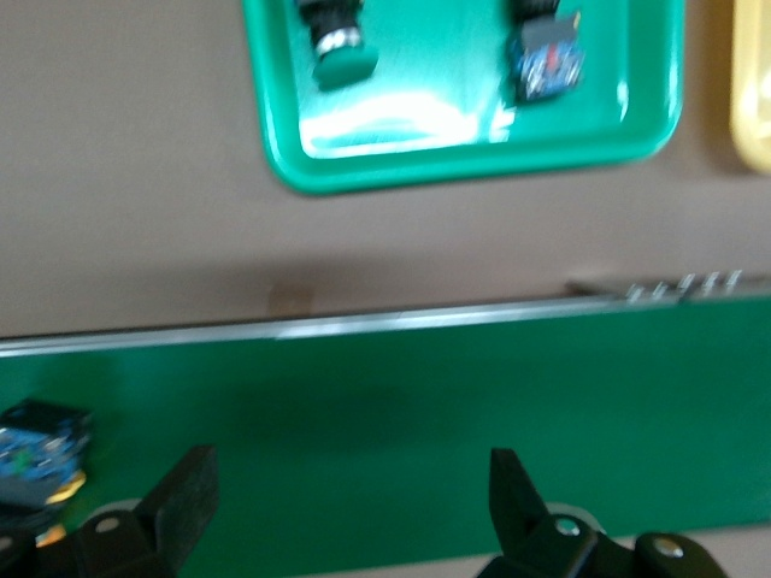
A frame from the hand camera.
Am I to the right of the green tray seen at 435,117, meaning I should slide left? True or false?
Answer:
false
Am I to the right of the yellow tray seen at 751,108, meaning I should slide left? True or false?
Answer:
false
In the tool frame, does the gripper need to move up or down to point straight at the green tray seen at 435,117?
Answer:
up
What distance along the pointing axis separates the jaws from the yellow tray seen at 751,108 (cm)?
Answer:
approximately 13.4 cm
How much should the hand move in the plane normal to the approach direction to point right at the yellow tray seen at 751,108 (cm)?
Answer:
right 23.3 cm / up 15.6 cm
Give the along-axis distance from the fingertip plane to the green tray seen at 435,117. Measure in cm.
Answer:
approximately 15.0 cm
